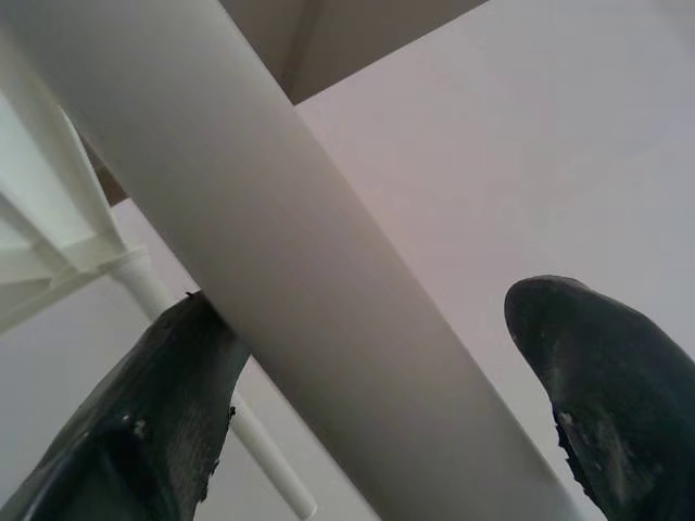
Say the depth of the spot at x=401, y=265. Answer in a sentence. By my estimate, the spot at x=401, y=265 is 0.075 meters from the camera.
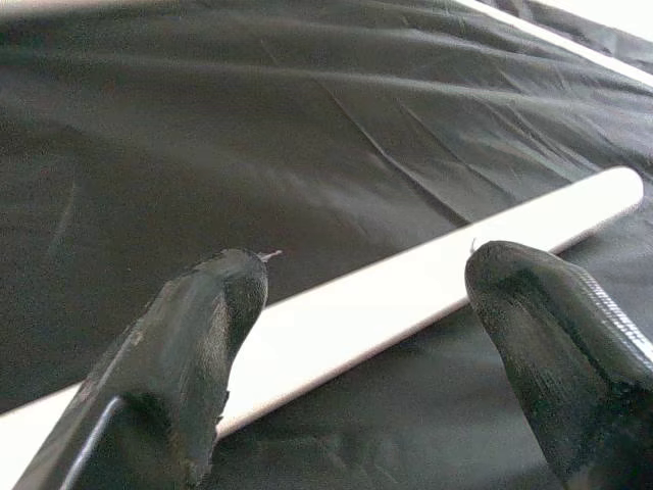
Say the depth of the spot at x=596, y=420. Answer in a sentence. By my estimate, the spot at x=596, y=420 is 0.061 meters from the camera.
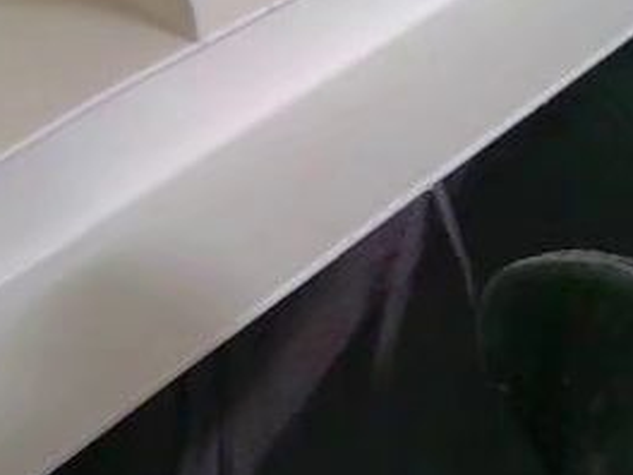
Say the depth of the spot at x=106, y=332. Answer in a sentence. By my estimate, the spot at x=106, y=332 is 0.145 meters from the camera.
